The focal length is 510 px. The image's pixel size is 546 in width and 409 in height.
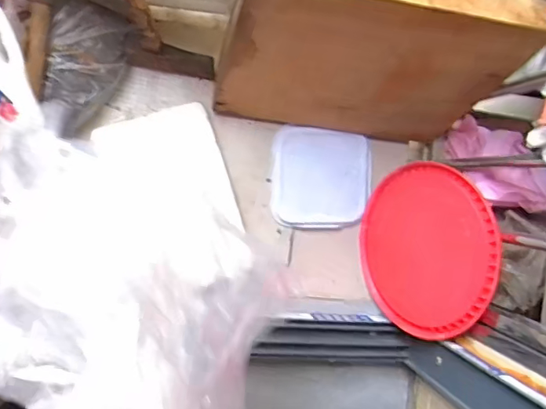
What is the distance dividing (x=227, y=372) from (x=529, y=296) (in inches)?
21.91

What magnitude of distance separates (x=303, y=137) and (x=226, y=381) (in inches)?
23.69

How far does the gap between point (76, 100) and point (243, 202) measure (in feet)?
1.130

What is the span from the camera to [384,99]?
861 mm

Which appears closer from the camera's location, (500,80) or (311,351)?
(500,80)

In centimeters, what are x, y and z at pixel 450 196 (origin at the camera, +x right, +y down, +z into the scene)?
(28.7, -1.3, 82.9)

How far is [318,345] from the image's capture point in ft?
3.168

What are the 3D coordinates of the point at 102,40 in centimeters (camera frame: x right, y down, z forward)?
(-27.9, -26.9, 84.1)

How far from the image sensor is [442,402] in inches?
36.84

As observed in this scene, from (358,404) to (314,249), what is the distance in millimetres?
338

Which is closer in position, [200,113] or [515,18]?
[515,18]

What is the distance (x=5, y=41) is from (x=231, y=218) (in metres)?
0.465

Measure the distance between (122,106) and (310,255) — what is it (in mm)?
448

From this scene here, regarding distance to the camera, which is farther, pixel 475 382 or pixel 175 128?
pixel 175 128

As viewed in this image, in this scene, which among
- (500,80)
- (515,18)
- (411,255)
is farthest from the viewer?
(411,255)

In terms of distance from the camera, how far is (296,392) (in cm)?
100.3

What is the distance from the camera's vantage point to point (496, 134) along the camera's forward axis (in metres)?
0.914

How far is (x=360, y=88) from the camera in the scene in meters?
0.834

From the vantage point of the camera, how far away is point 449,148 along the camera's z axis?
97.7 centimetres

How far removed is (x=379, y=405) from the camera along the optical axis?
3.452 ft

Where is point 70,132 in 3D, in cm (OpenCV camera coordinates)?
(-34.8, -12.4, 88.3)

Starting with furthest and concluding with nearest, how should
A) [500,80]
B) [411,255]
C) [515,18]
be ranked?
[411,255] > [500,80] > [515,18]

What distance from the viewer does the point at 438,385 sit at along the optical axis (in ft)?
2.977
